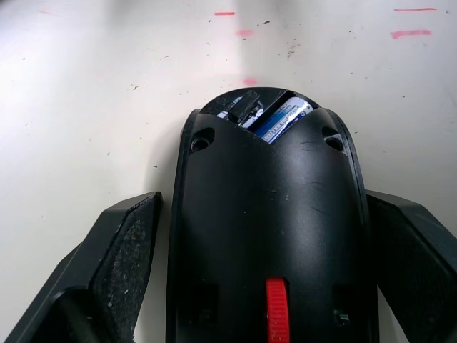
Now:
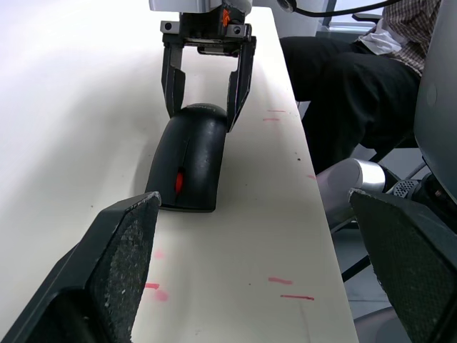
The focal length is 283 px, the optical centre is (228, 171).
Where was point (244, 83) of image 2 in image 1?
out of view
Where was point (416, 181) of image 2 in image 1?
out of view
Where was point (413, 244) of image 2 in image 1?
on the gripper
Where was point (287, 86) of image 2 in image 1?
out of view
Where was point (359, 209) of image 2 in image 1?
on the gripper
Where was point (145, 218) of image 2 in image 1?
on the gripper
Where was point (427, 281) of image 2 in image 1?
on the gripper
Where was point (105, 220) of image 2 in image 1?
on the gripper
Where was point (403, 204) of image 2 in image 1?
on the gripper
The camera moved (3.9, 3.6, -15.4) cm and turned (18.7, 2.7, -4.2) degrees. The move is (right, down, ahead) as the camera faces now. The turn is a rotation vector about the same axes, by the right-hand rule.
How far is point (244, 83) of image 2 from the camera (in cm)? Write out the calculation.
In image 1: out of view, so can't triangulate
Depth by eye: about 23.7 cm
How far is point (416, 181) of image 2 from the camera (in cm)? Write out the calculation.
In image 1: out of view, so can't triangulate
Depth by eye: about 37.0 cm
